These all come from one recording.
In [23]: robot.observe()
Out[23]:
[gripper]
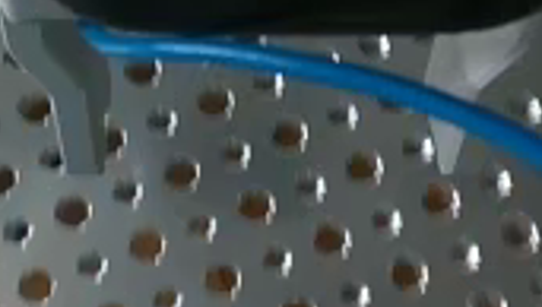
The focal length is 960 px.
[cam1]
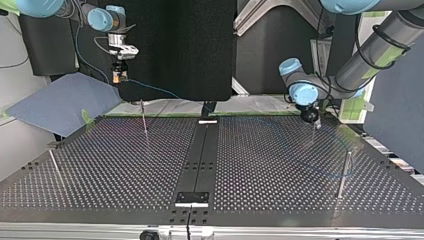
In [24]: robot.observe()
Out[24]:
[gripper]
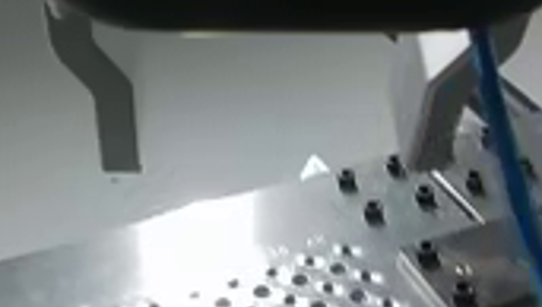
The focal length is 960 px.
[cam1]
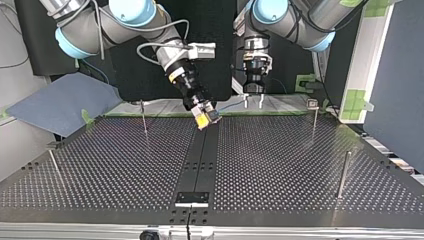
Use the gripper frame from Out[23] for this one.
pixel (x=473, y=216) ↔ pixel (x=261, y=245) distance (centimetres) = 5.2
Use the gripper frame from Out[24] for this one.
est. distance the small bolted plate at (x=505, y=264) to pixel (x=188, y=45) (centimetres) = 159.6
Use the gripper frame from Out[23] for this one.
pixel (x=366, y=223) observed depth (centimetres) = 23.7
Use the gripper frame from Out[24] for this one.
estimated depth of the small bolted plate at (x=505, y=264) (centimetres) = 46.4
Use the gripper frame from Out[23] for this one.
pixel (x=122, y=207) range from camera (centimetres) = 23.3
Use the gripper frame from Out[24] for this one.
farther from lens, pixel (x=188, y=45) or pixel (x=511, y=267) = pixel (x=188, y=45)
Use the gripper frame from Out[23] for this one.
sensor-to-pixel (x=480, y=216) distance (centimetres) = 23.9
